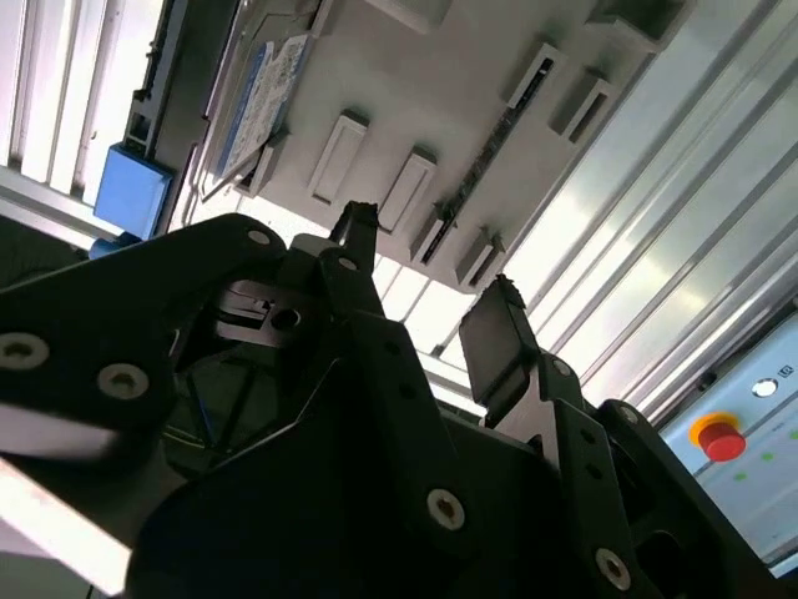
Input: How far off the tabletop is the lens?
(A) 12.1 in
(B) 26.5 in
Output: A
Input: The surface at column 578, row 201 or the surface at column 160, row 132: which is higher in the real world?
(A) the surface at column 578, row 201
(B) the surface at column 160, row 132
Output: B
